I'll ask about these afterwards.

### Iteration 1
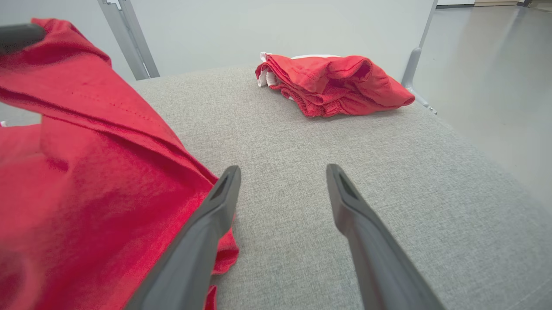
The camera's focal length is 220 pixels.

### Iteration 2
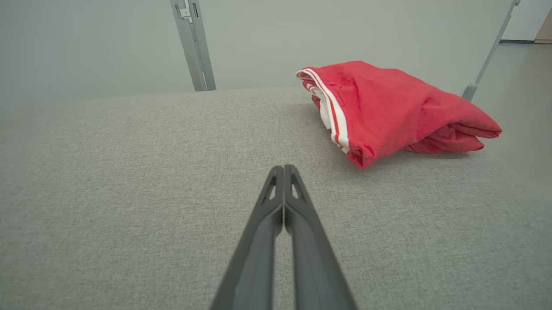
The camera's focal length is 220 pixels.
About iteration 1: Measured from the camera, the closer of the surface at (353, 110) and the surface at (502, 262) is the surface at (502, 262).
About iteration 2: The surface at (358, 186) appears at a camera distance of 216 millimeters.
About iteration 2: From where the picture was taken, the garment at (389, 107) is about 224 millimeters away.
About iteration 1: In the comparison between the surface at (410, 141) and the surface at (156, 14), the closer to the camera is the surface at (410, 141).
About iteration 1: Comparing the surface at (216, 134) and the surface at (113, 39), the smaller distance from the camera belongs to the surface at (216, 134).
